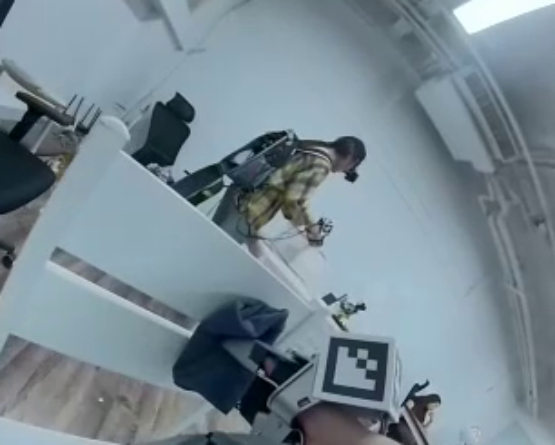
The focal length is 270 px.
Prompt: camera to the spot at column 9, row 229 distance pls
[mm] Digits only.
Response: 944

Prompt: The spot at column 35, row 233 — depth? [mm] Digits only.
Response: 175

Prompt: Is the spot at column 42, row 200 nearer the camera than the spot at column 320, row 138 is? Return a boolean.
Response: true

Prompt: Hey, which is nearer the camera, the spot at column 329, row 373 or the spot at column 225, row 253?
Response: spot at column 329, row 373

